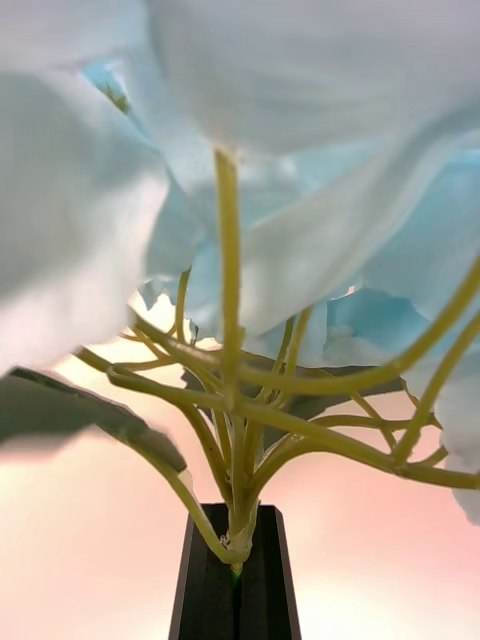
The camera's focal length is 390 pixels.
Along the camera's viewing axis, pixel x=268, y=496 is 20.4 cm out.
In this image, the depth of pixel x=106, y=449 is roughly 20.7 cm.
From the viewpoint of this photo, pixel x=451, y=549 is 20.1 cm away.
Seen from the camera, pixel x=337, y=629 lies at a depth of 20.4 cm.
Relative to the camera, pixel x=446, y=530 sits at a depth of 20.1 cm.
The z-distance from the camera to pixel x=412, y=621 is 20.2 cm.
